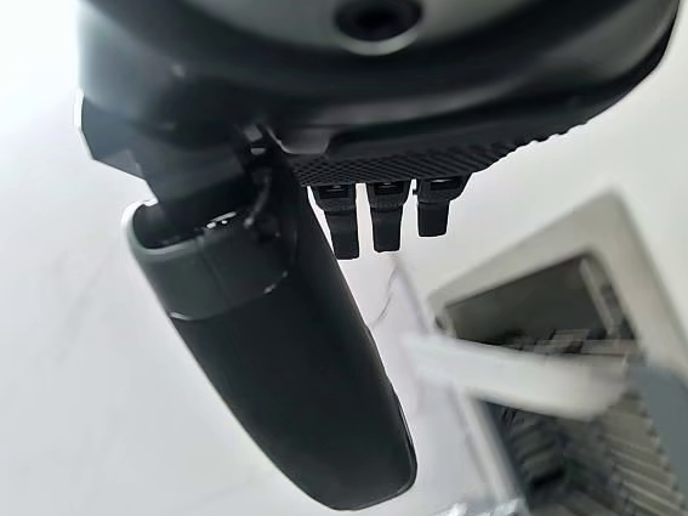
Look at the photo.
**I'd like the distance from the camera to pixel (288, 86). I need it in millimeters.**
50 mm

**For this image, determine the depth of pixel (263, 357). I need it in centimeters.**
6.7 cm

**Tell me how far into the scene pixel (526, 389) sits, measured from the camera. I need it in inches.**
9.3 in

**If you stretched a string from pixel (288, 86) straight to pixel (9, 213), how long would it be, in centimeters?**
85.8 cm

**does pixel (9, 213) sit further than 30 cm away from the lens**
yep

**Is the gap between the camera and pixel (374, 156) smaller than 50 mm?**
nope

